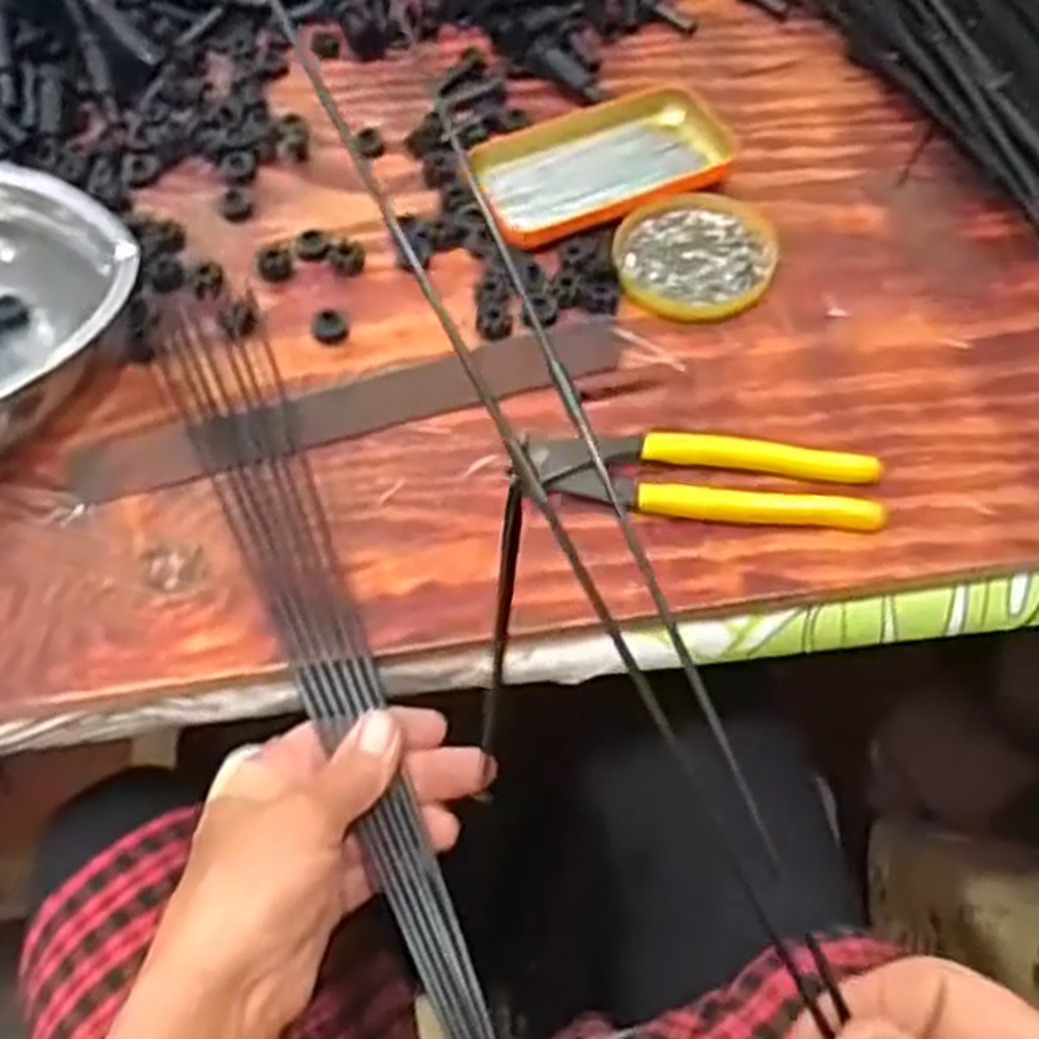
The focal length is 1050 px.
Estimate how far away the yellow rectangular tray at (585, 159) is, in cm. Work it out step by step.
Opposite edges: (487, 202), (720, 119)
Real span parallel to the image plane ≈ 13.7 cm
Span in pixels = √((720 - 487)² + (202 - 119)²) = 247 px
Distance from the camera = focal length · real span / span in pixels = 1050 · 13.7 / 247 = 58.2 cm
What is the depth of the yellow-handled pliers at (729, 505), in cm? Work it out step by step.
Opposite edges: (536, 468), (883, 505)
Real span parallel to the image plane ≈ 15.8 cm
Span in pixels = √((883 - 536)² + (505 - 468)²) = 349 px
Distance from the camera = focal length · real span / span in pixels = 1050 · 15.8 / 349 = 47.5 cm
